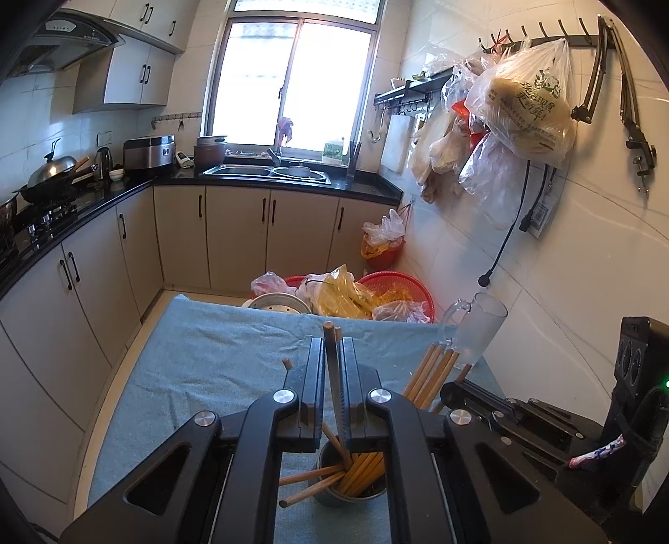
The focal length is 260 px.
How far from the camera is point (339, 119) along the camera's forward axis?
1.63m

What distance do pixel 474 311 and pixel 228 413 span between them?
0.45 m

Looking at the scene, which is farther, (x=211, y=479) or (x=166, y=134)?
(x=166, y=134)

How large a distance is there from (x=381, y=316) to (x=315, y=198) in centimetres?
75.3

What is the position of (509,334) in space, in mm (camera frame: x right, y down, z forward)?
(464, 147, 550)

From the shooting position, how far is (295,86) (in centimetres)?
146.1

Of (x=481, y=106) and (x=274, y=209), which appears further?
(x=274, y=209)

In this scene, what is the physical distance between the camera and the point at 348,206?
1.35 metres

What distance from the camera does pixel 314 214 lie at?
1352 millimetres

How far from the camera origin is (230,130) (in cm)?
159.3

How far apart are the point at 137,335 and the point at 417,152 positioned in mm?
1740

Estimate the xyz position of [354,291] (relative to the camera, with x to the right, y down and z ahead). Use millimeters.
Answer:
(74, 41, 875)

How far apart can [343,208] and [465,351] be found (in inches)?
41.56

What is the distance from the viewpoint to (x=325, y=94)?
1.52m

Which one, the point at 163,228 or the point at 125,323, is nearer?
the point at 125,323

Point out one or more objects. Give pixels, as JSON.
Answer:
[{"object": "metal cup", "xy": [351, 496]}]

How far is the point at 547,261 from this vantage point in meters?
0.45

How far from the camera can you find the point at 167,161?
117.0 centimetres
